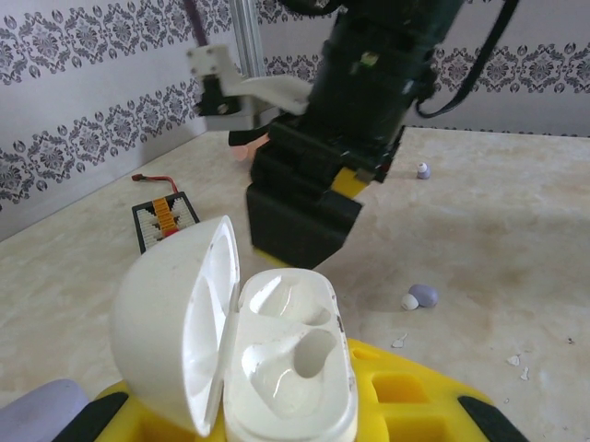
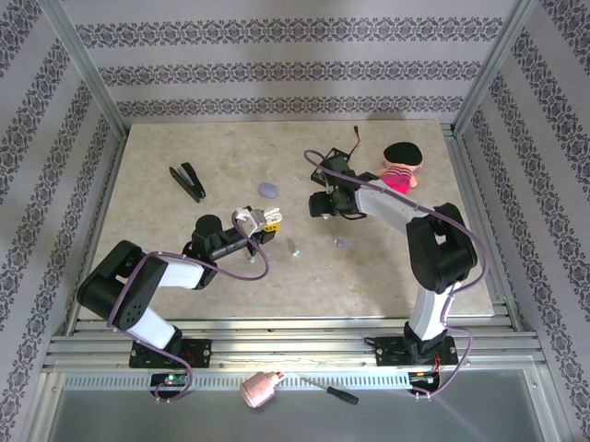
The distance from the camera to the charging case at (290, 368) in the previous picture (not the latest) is 6.3cm.
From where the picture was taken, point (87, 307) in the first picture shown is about 33.0cm away.
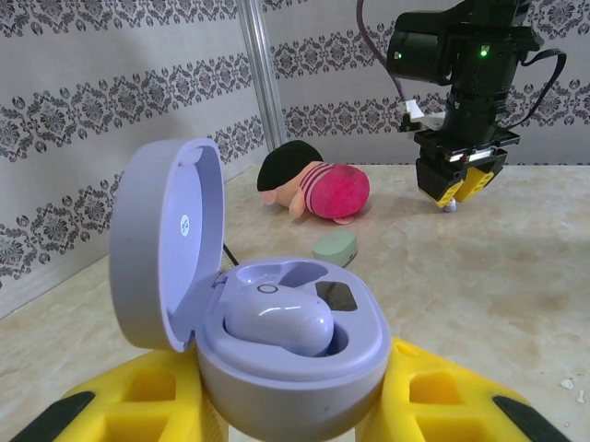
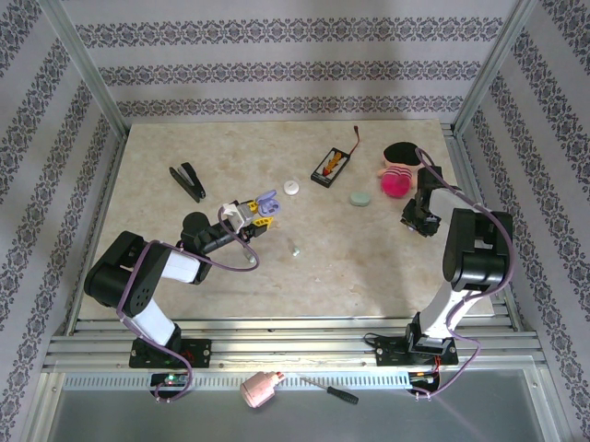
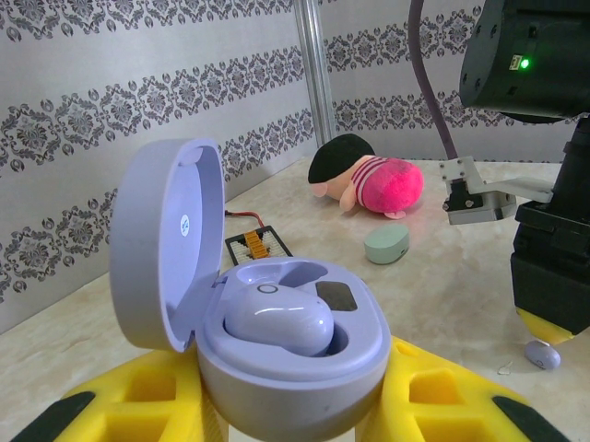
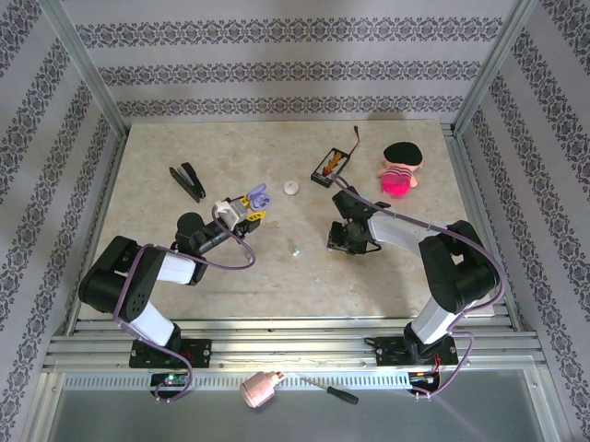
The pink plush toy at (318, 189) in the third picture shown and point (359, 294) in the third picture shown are 40.8cm apart.
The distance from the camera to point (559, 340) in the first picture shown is 24.1cm.
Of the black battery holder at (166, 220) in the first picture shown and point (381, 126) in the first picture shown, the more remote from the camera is the black battery holder at (166, 220) in the first picture shown.
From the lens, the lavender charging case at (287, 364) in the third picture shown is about 6.0cm away.
